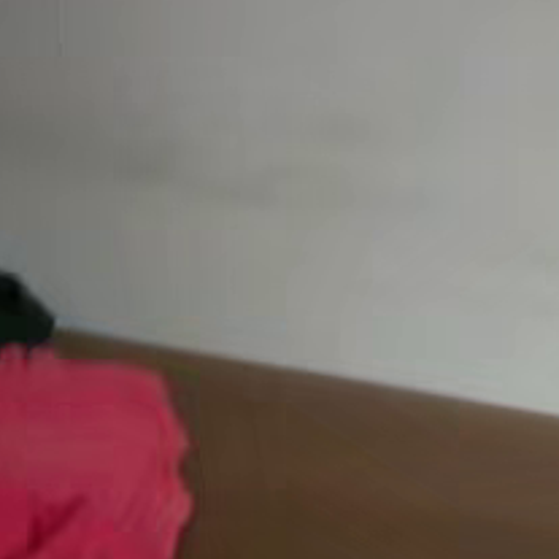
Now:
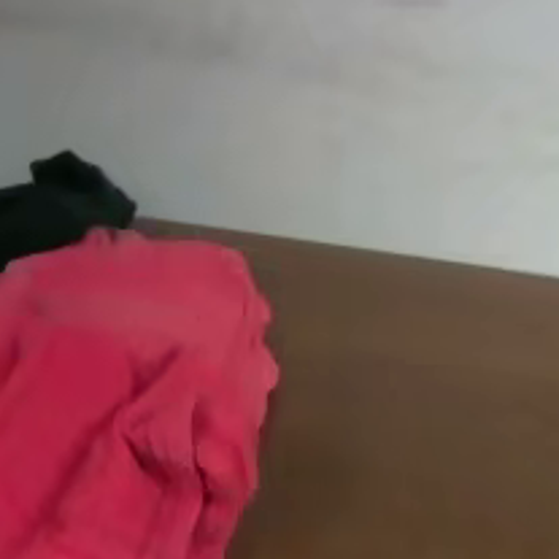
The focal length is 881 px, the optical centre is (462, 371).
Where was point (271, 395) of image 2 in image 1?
[182, 532]
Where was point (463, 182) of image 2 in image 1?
[389, 306]
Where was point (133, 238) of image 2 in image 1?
[48, 360]
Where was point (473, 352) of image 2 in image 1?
[394, 482]
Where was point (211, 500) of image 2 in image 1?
out of view
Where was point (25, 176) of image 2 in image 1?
out of view
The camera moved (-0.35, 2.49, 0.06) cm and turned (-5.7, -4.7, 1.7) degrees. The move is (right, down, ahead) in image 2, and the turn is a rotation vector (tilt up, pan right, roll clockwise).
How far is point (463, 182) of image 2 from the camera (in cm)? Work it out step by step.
In image 1: (389, 306)
Lens distortion: small
With the camera's turn undone = (389, 306) rotated by (5.7, 4.7, -1.7) degrees = (458, 218)
Shift in y = 218 - 182 = 36 px
Pixels from centre = 218 - 371 = -153 px
Depth = (focal length * move down - pixels from centre * move ahead) / shift = (881 * 2.49 - (-153) * 0.06) / 36 = (2193.69 - (-9.18)) / 36 = 2202.87 / 36 = 61.2 cm
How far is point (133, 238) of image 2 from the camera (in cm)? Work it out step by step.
In image 1: (48, 360)
Lens distortion: small
With the camera's turn undone = (48, 360) rotated by (5.7, 4.7, -1.7) degrees = (130, 285)
Shift in y = 285 - 238 = 47 px
Pixels from centre = 285 - 371 = -86 px
Depth = (focal length * move down - pixels from centre * move ahead) / shift = (881 * 2.49 - (-86) * 0.06) / 47 = (2193.69 - (-5.16)) / 47 = 2198.85 / 47 = 46.8 cm
